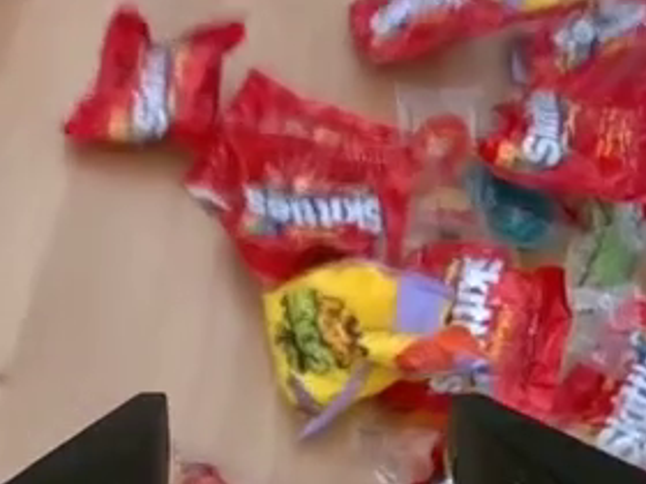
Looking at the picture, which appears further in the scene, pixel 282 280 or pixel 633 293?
pixel 633 293

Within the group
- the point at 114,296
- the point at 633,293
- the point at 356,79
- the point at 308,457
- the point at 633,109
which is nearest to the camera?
the point at 308,457

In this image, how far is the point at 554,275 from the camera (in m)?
0.269

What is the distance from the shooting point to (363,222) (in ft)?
0.961

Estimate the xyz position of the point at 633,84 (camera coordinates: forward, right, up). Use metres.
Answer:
(0.347, 0.135, 0.069)

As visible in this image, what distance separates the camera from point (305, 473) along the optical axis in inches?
9.54

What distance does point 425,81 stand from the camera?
0.371 metres

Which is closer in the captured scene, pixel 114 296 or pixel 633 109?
pixel 114 296

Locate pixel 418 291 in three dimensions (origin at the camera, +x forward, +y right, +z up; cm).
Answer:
(25.9, 3.2, -1.7)

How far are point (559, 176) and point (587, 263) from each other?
0.036 metres

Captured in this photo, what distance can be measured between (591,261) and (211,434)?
0.162 metres

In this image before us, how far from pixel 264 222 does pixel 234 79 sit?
10.1cm

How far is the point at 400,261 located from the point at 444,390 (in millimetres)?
59

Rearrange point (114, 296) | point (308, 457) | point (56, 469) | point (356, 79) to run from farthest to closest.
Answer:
point (356, 79)
point (114, 296)
point (308, 457)
point (56, 469)

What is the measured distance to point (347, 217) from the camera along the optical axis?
29.0 centimetres

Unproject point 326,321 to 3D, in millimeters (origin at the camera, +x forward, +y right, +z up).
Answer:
(250, 1, -27)

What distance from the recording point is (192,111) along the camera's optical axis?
0.308 metres

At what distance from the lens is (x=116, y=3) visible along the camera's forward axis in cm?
36.9

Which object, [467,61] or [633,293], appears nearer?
[633,293]

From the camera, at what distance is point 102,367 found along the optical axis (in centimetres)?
25.2

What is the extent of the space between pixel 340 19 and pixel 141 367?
0.219m

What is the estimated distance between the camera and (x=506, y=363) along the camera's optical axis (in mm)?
254

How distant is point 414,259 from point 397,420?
64 mm
